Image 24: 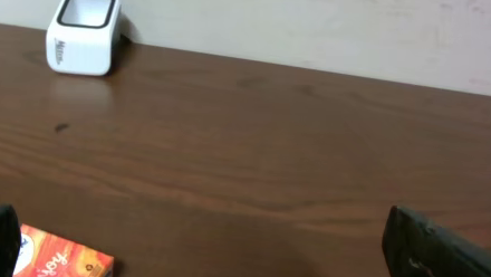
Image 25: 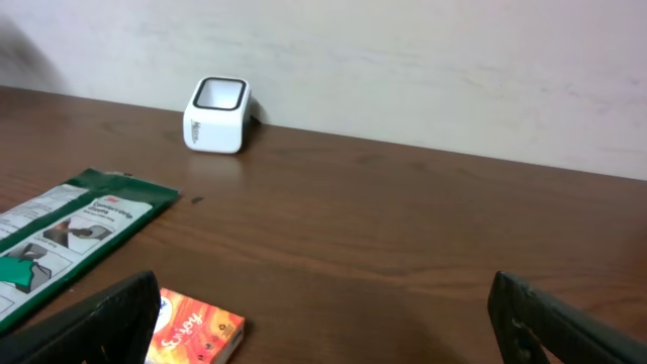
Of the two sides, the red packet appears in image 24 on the left.
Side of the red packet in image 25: left.
